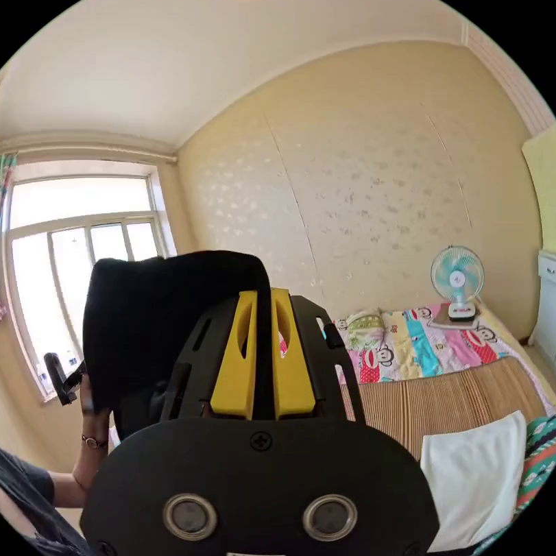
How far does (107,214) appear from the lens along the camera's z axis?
1481 mm

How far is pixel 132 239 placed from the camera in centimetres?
173.8

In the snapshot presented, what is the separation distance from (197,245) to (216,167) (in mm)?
947

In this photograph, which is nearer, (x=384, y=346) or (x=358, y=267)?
(x=384, y=346)

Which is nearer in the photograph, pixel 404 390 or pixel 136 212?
pixel 404 390

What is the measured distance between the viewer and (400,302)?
4.506 ft

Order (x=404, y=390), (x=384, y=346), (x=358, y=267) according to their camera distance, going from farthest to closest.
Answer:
(x=358, y=267) > (x=384, y=346) > (x=404, y=390)

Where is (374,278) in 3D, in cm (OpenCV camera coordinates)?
(77.6, -0.4, 143.9)

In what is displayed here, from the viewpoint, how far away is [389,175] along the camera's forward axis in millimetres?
1224

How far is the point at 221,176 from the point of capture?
1.850 m

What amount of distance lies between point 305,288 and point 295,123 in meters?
1.498

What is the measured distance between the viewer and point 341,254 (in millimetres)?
1525

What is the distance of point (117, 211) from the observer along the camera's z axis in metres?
1.602

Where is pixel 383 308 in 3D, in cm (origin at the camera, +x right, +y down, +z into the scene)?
(87.8, 23.4, 144.9)

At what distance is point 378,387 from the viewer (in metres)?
0.776

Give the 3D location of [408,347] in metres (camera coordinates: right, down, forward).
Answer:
(0.788, 0.392, 0.954)

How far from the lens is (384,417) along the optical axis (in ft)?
1.963

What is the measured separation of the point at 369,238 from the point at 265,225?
3.019 ft

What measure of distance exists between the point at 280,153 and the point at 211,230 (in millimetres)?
1112

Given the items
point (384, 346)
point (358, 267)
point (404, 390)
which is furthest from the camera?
point (358, 267)

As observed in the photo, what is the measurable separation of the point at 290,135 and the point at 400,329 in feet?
5.841

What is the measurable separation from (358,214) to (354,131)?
0.697m

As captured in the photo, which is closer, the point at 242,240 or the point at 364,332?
the point at 364,332
